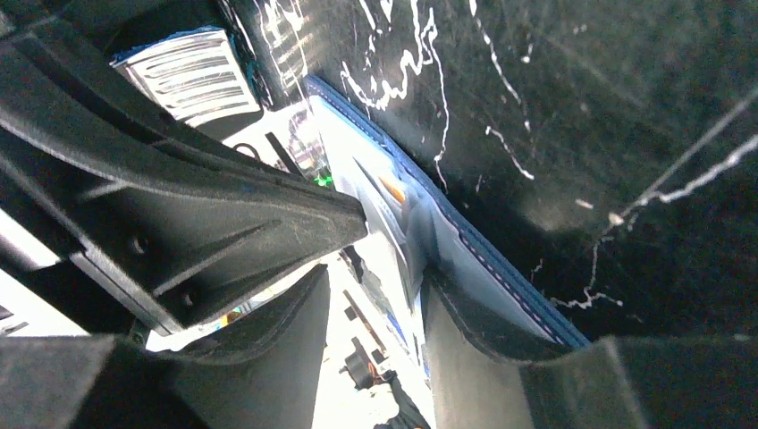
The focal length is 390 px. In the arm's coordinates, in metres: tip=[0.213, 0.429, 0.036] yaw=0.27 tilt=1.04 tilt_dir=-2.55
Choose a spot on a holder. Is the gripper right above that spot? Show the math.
Holder: pixel (501, 267)
Spot straight below the gripper: (390, 258)
Gap right in the image ~ 0.030 m
Gap up in the image ~ 0.053 m (as if seen from straight overhead; perspective puts the point's pixel below the landing spot)
Image right, in the arm's axes = (cos(yaw), sin(yaw)) = (cos(0.27), sin(0.27)) = (0.964, 0.267)
Image up, in the arm's axes = (-sin(yaw), cos(yaw)) = (-0.267, 0.964)
Move = gap right * image right + gap up * image up = 0.030 * (0.964, 0.267) + 0.053 * (-0.267, 0.964) = (0.015, 0.059) m
New position = tip + move = (0.213, 0.429) + (0.015, 0.059) = (0.228, 0.488) m
Distance to move = sqrt(0.015**2 + 0.059**2) = 0.061 m
Lined up (within 0.02 m)? 0.061 >= 0.02, so no
